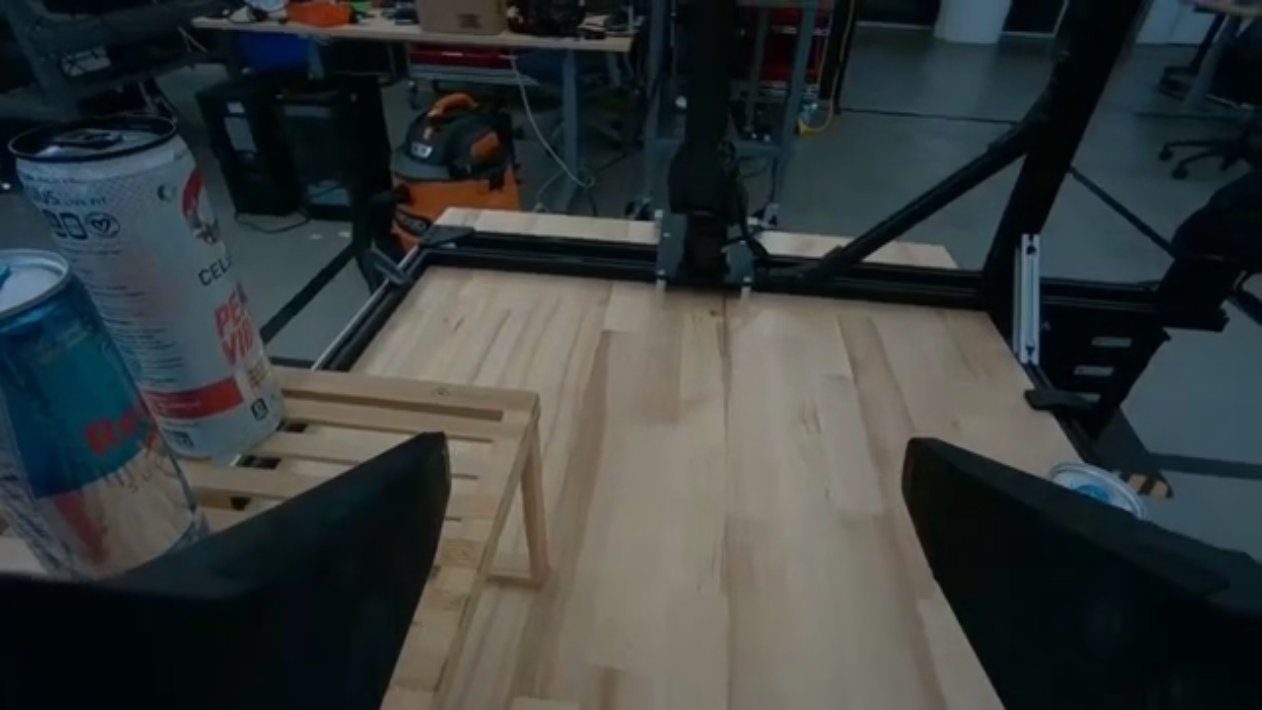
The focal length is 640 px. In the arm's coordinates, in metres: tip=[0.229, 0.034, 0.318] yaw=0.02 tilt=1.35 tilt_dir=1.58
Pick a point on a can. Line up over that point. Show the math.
Can: pixel (107, 168)
Spot straight below the gripper: below the image
Error right in the image ≈ -0.212 m
Error up in the image ≈ 0.160 m
Image right, in the arm's axes = (cos(yaw), sin(yaw)) = (cos(0.02), sin(0.02)) = (1.000, 0.020)
Image up, in the arm's axes = (-sin(yaw), cos(yaw)) = (-0.020, 1.000)
Move = error right × image right + error up × image up = -0.212 × (1.000, 0.020) + 0.160 × (-0.020, 1.000) = (-0.215, 0.156) m
New position = tip + move = (0.229, 0.034) + (-0.215, 0.156) = (0.014, 0.190) m
Length of the move = √((-0.215)² + 0.156²) = 0.266 m
Lined up before the move (within 0.02 m)? 0.266 ≥ 0.02, so no
